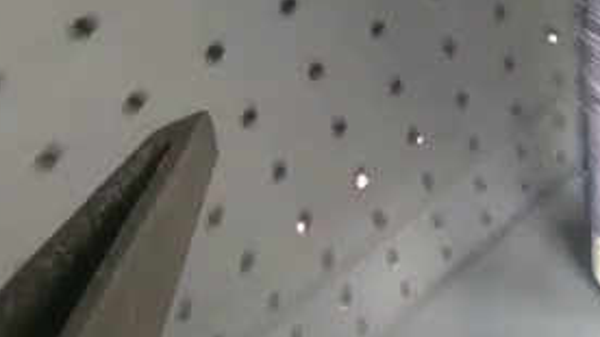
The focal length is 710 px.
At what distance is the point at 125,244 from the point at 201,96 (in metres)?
0.108

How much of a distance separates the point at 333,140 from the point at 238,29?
0.055 metres

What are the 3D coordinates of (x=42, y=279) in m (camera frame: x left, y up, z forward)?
(0.031, -0.014, 0.093)

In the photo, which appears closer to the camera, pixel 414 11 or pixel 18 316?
pixel 18 316

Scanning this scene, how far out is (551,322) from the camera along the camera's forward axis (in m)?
0.288

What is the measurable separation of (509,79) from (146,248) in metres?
0.202

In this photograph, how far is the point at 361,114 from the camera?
0.775 feet

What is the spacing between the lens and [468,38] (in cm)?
24.6

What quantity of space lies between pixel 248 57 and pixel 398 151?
0.076 metres

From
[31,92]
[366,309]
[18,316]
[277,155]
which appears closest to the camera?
[18,316]

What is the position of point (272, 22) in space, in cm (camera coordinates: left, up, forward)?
(0.7, 4.1, 20.2)

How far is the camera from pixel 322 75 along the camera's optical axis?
22.0 cm

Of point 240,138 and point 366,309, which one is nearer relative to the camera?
point 240,138

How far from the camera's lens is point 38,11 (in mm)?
169

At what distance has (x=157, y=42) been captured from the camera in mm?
187

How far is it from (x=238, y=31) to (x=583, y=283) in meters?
0.193

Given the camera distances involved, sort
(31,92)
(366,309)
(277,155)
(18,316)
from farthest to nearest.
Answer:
(366,309)
(277,155)
(31,92)
(18,316)

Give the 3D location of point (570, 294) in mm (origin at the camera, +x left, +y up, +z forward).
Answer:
(-118, -55, 293)

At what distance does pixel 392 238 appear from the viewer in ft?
0.912

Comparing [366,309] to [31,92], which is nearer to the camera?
[31,92]

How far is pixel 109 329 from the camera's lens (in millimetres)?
92

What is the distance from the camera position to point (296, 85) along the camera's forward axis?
216 millimetres

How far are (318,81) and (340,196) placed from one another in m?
0.049
